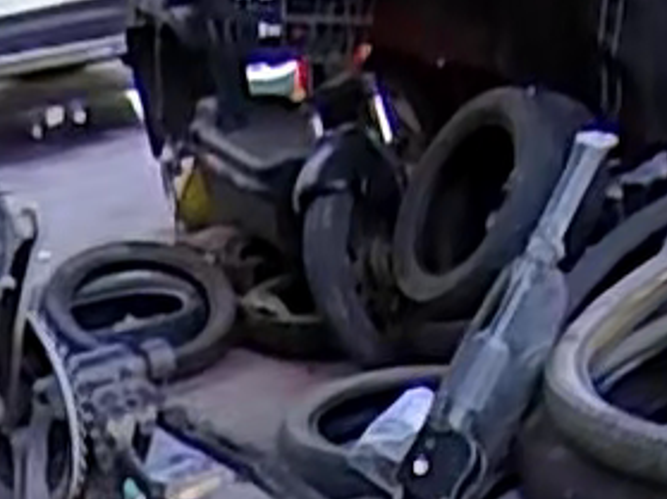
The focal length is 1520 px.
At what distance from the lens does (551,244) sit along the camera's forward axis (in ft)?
3.42

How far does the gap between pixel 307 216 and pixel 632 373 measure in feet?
3.21

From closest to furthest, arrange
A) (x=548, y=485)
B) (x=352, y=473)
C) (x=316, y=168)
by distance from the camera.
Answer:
(x=548, y=485) < (x=352, y=473) < (x=316, y=168)

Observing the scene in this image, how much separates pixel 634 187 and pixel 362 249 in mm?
588

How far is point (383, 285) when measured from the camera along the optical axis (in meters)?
2.61

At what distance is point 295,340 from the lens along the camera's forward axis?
2745mm

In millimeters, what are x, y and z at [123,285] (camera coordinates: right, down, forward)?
(-403, 69, 2948)

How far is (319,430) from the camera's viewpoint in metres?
2.26

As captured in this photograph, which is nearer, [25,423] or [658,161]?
[25,423]

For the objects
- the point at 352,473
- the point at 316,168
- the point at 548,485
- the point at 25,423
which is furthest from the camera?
the point at 316,168

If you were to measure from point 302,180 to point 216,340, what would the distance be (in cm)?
39.1

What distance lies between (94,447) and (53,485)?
0.05m

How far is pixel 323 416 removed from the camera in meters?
2.30

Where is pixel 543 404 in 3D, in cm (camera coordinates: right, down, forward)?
(23.1, 17.0, 165.5)

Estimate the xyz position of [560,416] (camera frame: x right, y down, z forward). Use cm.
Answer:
(24.3, 17.9, 161.2)

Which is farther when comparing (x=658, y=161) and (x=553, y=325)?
(x=658, y=161)

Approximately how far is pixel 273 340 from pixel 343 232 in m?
0.28

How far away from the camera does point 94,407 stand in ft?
3.64

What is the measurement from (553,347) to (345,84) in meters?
1.31

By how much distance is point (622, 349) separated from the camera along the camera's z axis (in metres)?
1.83

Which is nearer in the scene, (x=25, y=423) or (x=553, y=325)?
(x=25, y=423)

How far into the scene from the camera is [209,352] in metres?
2.84

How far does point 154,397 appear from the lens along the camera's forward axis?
1.15 meters
